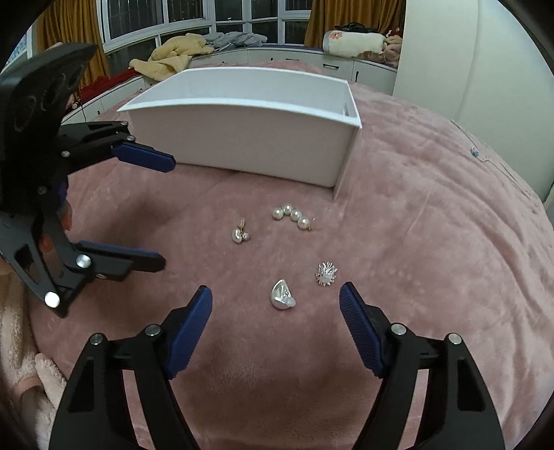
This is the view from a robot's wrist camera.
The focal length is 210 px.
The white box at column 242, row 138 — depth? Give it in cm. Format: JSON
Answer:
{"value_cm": 21.4}
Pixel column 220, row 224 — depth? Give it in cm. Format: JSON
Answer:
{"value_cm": 21.2}
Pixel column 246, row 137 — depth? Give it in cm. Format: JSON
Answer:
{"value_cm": 21.1}
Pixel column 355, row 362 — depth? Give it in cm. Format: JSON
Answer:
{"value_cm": 13.3}
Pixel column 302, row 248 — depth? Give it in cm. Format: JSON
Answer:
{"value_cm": 19.7}
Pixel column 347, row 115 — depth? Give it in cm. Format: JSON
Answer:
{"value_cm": 24.2}
